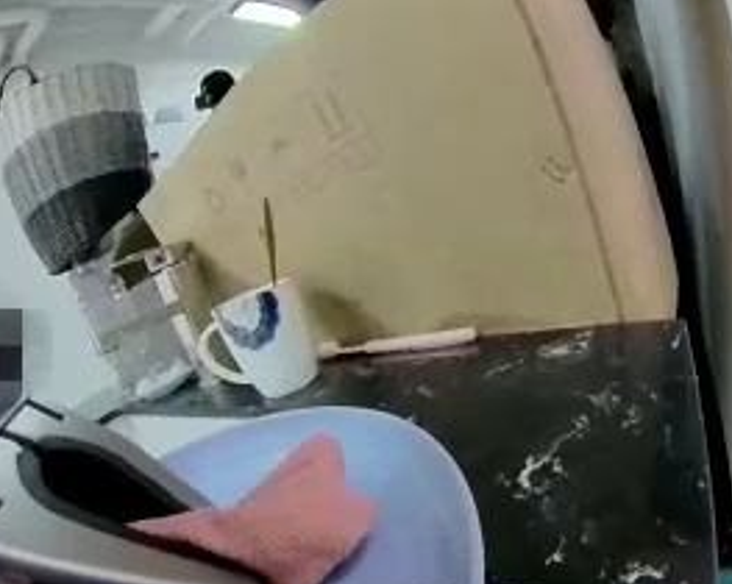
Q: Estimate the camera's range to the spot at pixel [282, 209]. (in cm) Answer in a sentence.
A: The distance between the lens and the spot at pixel [282, 209] is 40 cm.
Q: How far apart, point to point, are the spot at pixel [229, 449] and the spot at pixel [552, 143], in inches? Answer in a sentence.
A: Measured in 3D, the distance from the spot at pixel [229, 449] to the spot at pixel [552, 143] is 11 in.
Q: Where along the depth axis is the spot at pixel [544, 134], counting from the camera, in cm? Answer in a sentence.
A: The range from the camera to the spot at pixel [544, 134] is 25 cm.
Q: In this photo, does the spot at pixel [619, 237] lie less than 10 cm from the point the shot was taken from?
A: No
